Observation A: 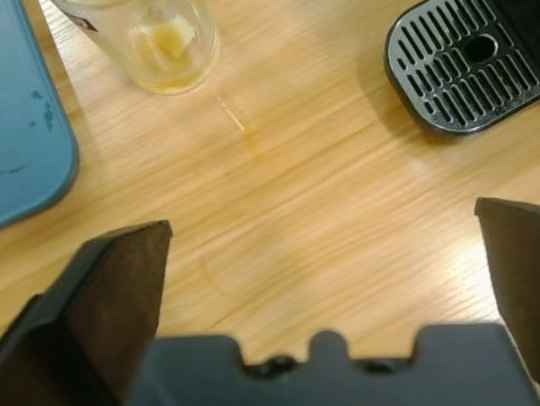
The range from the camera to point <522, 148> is 23.4 cm.
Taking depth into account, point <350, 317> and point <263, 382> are 18.9 cm apart.
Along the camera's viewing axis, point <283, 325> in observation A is 23.1 cm out.
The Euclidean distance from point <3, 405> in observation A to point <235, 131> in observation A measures 21.1 cm.
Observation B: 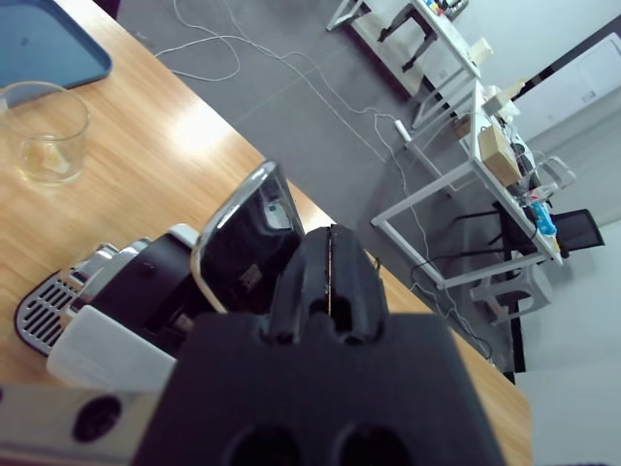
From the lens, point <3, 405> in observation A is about 6.5 cm away.
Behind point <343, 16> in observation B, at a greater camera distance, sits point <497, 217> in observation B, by 57.9 cm.
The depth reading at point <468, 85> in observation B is 349.3 cm.
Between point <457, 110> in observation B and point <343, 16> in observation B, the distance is 174.8 cm.
